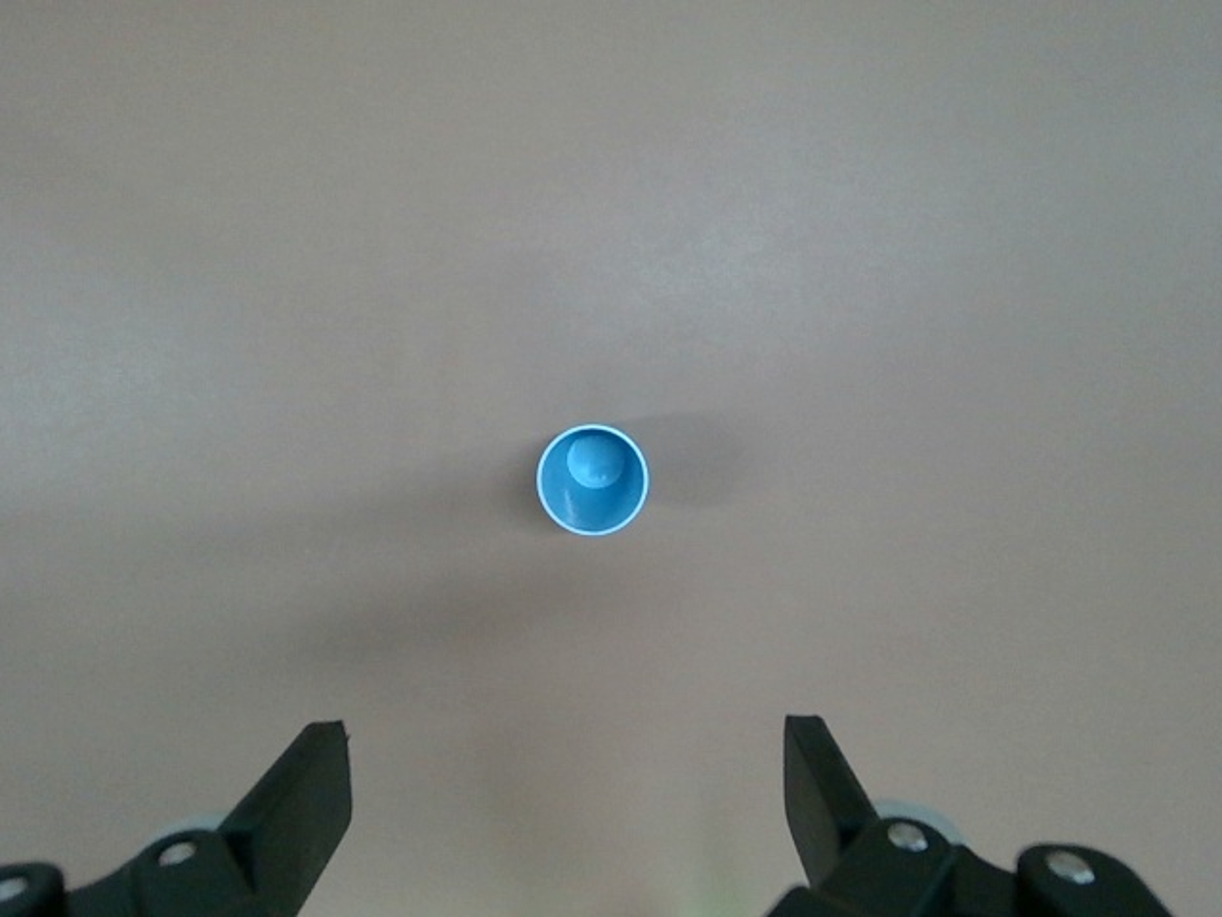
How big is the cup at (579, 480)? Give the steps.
True size: about 8.5 cm
Endpoints: (537, 480), (648, 480)
Size in the image = 648 - 537 = 111 px
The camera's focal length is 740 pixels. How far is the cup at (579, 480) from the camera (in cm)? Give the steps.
Depth = focal length * true size / size in the image = 740 * 8.5 / 111 = 56.7 cm
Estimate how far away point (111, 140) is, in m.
0.59
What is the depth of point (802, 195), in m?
0.58
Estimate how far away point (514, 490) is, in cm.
62.6
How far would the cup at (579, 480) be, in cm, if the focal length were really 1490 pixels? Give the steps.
Depth = focal length * true size / size in the image = 1490 * 8.5 / 111 = 114.1 cm
